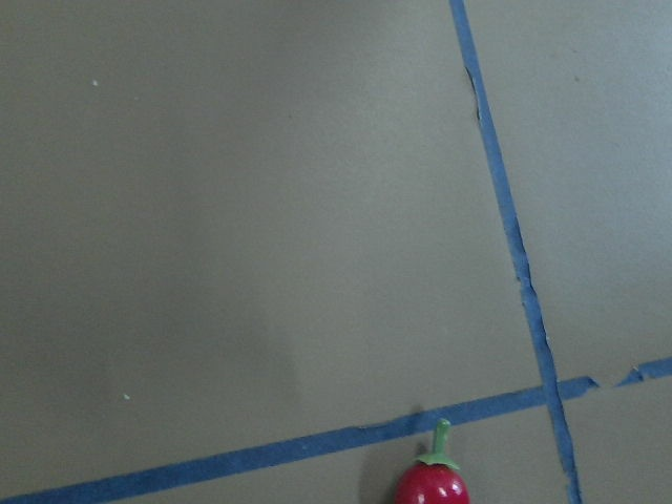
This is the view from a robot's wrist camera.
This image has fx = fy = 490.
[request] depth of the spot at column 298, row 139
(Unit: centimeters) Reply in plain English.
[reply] The camera sees the spot at column 298, row 139 at a depth of 26.2 centimeters.
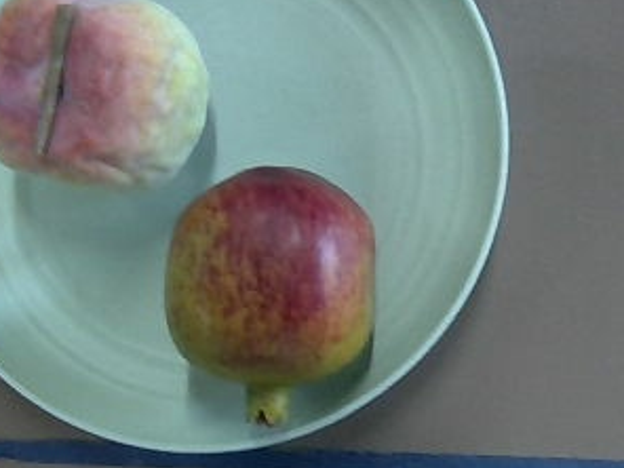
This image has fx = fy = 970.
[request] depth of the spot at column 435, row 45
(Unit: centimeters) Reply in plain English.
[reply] The camera sees the spot at column 435, row 45 at a depth of 36.9 centimeters.
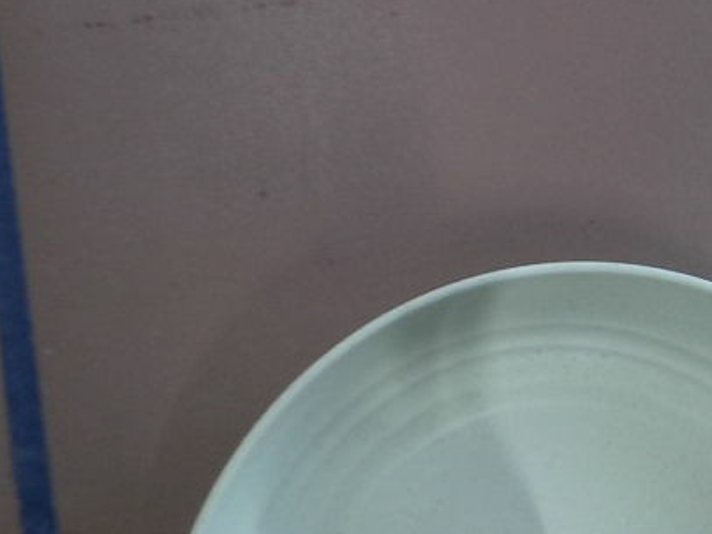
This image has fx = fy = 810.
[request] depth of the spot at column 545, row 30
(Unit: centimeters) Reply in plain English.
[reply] The camera sees the spot at column 545, row 30 at a depth of 26.0 centimeters.
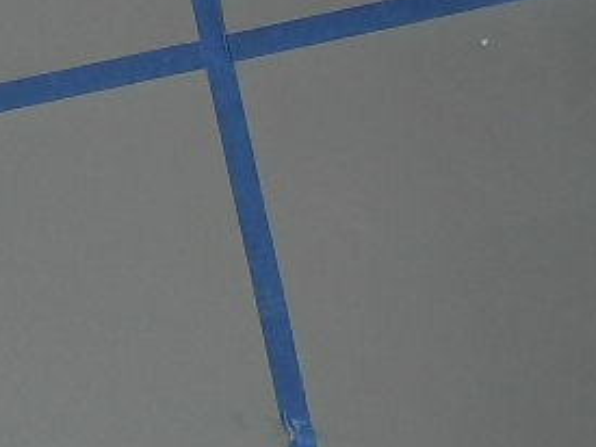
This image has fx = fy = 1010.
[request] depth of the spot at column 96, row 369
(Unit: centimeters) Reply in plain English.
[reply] The camera sees the spot at column 96, row 369 at a depth of 35.6 centimeters.
